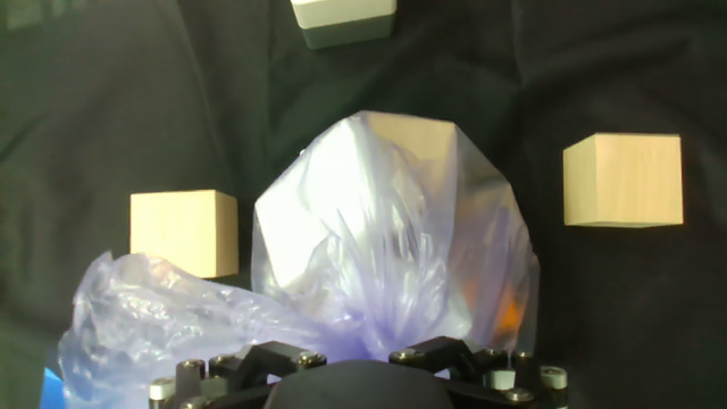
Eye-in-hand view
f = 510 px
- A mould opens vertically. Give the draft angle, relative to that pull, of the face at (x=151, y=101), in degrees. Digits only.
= 90
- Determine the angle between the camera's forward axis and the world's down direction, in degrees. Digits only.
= 5
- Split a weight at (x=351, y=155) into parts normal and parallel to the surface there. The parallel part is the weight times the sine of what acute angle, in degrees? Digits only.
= 35
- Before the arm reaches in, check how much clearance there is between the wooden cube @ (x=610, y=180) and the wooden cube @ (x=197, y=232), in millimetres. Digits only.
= 251
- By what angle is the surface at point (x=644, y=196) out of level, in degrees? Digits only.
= 1
